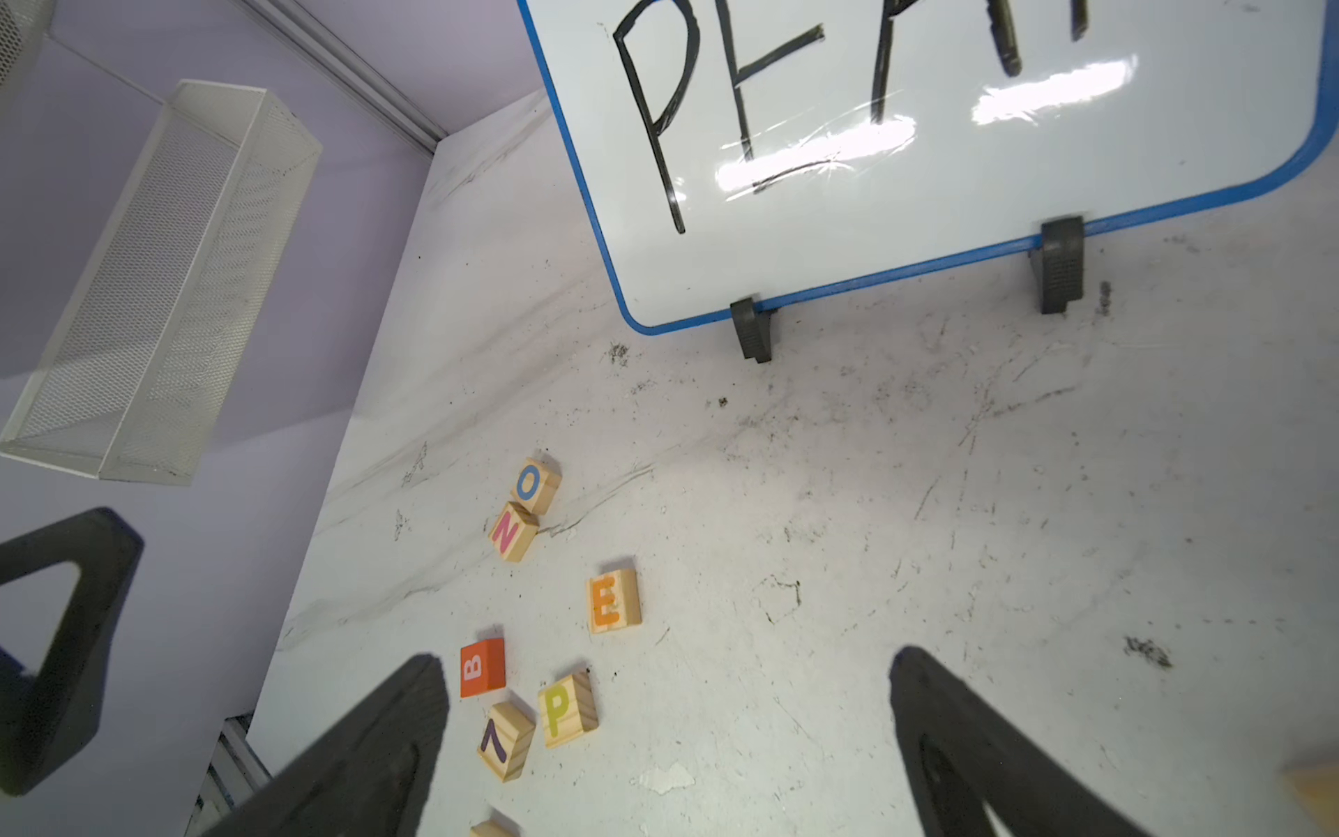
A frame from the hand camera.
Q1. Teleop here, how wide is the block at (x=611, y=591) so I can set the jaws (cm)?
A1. It's about 3.2 cm across.

